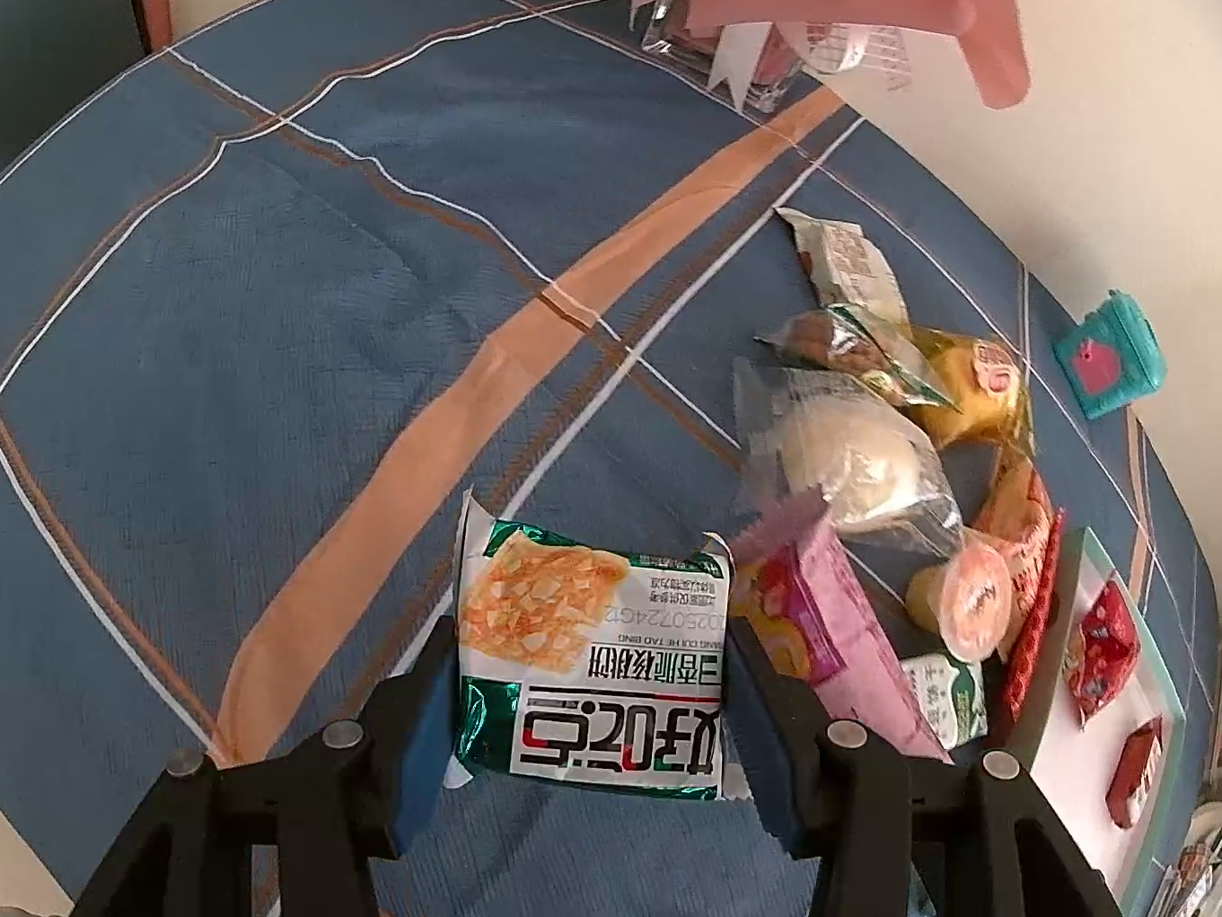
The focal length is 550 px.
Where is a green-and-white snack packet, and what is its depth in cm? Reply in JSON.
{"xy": [588, 650], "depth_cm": 10.4}
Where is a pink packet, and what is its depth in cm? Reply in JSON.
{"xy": [803, 598], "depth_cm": 13.5}
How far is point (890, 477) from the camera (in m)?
0.168
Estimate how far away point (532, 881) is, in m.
0.138
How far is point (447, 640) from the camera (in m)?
0.101
